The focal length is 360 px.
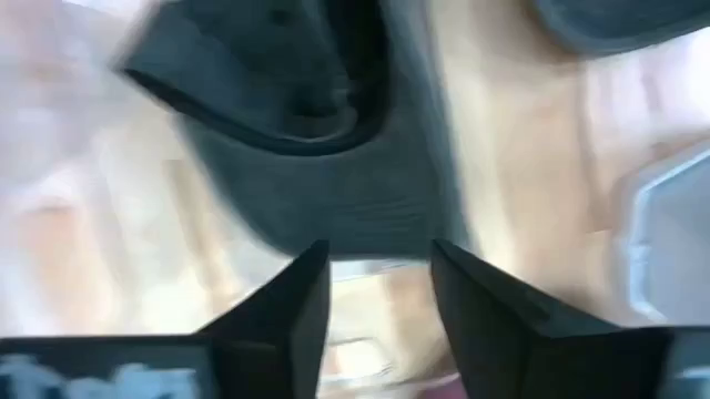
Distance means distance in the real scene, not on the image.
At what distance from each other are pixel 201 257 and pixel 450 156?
0.636 ft

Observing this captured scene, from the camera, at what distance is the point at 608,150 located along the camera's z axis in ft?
0.736

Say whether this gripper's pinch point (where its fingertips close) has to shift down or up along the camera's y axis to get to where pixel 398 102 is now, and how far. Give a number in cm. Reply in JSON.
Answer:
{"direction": "up", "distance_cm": 7.9}

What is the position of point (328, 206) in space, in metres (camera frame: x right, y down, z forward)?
(-0.016, 0.005, 0.240)

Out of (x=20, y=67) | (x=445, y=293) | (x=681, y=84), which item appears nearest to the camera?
(x=445, y=293)

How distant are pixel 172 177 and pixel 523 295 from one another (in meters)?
0.253

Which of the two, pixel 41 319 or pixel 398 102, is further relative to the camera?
pixel 41 319

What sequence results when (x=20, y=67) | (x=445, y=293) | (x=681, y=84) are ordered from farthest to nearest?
(x=20, y=67) → (x=681, y=84) → (x=445, y=293)

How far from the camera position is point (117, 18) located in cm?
24.4

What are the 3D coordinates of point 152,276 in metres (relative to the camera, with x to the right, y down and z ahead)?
(-0.155, 0.059, 0.277)

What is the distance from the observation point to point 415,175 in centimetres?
23.3

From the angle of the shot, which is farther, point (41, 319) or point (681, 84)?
point (41, 319)

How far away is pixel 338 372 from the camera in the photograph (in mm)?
272

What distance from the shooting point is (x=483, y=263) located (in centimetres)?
8.7

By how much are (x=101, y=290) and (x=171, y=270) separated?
65 millimetres

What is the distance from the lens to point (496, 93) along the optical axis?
226 mm

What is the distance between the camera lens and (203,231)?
26.5cm

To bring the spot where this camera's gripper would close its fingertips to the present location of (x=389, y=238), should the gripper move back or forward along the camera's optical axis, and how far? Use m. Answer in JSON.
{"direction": "forward", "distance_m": 0.132}

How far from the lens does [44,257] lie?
28.4 cm

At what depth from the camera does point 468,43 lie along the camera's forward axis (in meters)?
0.223

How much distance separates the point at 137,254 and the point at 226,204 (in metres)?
0.087

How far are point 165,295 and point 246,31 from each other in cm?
20.3

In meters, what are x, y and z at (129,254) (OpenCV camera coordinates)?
(-0.172, 0.042, 0.275)

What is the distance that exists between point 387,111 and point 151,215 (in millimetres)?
189

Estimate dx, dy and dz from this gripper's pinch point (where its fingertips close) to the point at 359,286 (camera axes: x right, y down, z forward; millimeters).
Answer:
(-5, 44, 150)

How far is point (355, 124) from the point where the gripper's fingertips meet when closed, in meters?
0.138
